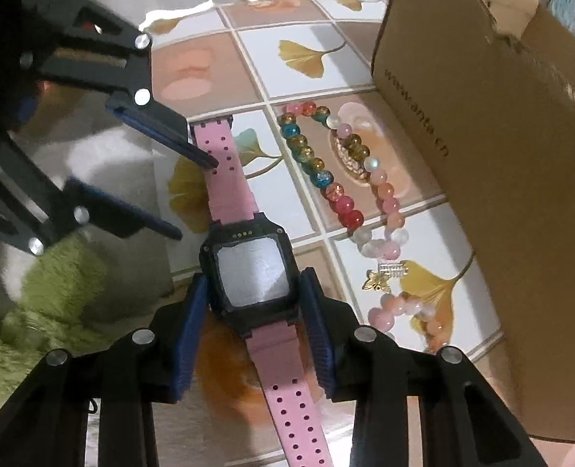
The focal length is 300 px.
From where this photo was taken, how far away is the spot at pixel x=258, y=339, in cm?
Answer: The camera is 12.4 centimeters from the spot at pixel x=258, y=339.
Of the two, the spot at pixel x=95, y=366 and the spot at pixel x=228, y=292, which is closest to the camera?
Answer: The spot at pixel x=95, y=366 is nearer the lens.
How much farther into the scene does the spot at pixel x=237, y=273 lie than the spot at pixel x=396, y=361, in cm?
Answer: Around 5.1 centimeters deeper.
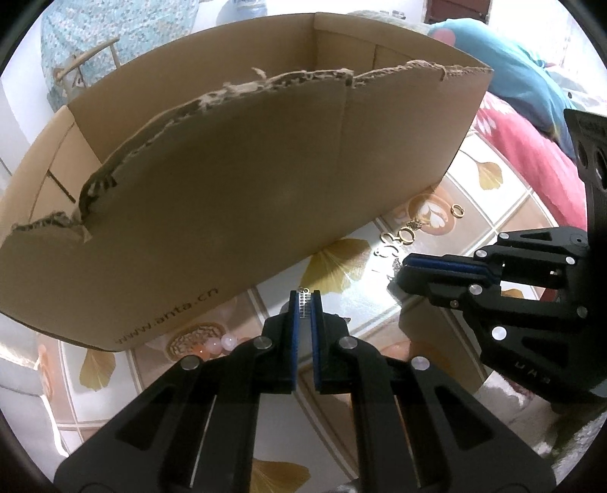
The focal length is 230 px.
From where this photo was taken, how far away is the spot at pixel x=335, y=156, in cm?
Answer: The camera is 8.1 centimeters from the spot at pixel x=335, y=156.
Of the two, the spot at pixel x=447, y=321 and the spot at pixel x=176, y=245, which is closest to the camera?
Answer: The spot at pixel x=176, y=245 is nearer the lens.
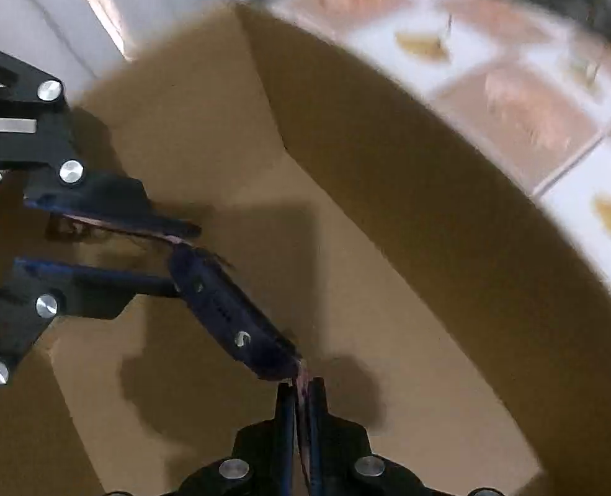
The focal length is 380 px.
From where this photo was taken, how far away is the spot at pixel x=335, y=486, in cm?
Answer: The camera is 6.6 centimeters from the spot at pixel x=335, y=486.
Of the two, the spot at pixel x=588, y=123 and the spot at pixel x=142, y=67, which is closest to the camera?
Answer: The spot at pixel x=142, y=67 is nearer the lens.
